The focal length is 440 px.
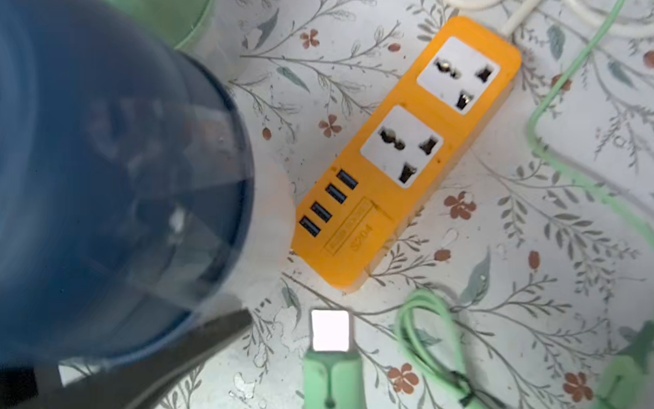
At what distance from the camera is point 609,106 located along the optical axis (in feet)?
0.834

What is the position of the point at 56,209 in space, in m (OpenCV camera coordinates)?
(-0.047, 0.001, 0.077)

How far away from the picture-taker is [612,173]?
0.245 metres

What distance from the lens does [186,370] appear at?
151 millimetres

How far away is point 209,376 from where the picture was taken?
25.7cm

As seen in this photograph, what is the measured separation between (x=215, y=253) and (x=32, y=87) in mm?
51

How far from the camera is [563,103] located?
26.0cm

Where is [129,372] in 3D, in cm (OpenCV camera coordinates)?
(-5.5, 4.3, 12.3)

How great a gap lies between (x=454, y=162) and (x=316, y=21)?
0.445ft

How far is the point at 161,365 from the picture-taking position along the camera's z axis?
127mm

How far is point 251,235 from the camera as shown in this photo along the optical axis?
0.122 m

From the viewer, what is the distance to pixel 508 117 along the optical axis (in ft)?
0.864

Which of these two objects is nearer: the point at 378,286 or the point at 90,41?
the point at 90,41

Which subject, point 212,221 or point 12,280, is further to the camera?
point 212,221

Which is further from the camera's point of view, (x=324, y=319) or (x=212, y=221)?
(x=212, y=221)

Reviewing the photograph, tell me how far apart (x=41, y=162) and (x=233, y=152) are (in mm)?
47

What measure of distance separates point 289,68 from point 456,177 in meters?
0.131

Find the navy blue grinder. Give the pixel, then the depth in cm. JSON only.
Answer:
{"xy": [39, 172], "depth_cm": 7.6}
